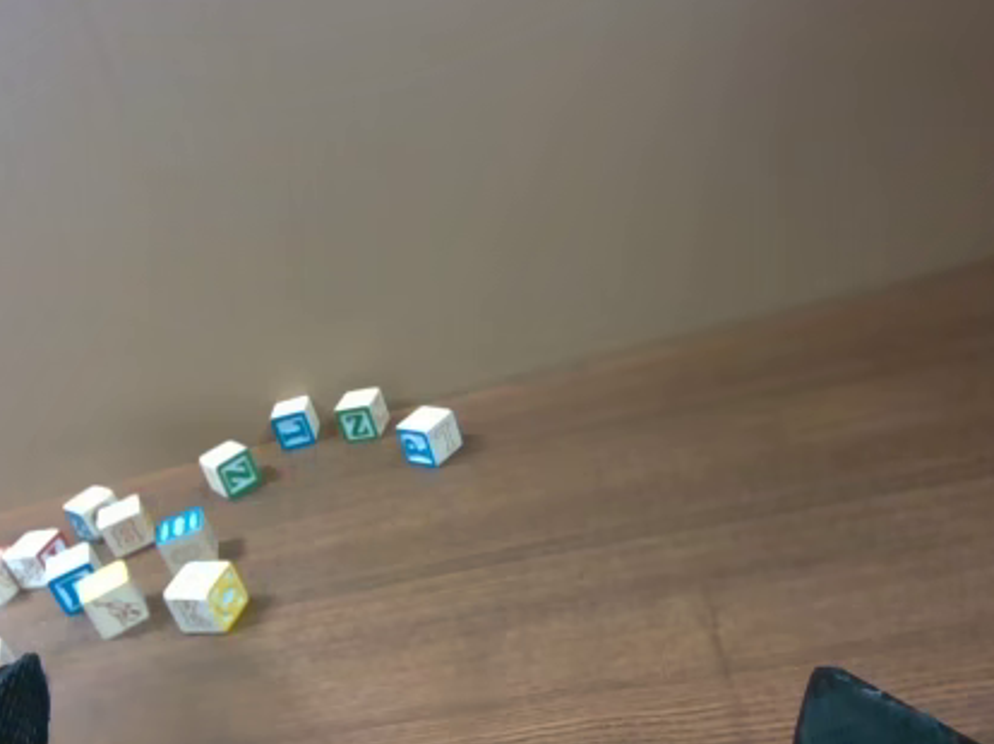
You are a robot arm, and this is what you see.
Someone who gets it right says the blue-marked cube at (186, 536) is on which side of the gripper in the camera view, right or left?
=> left
If the white cube at (426, 430) were stacked directly on top of the blue-marked cube at (186, 536), which way would the white cube at (426, 430) have to shift sideways in the image: right or left?
=> left
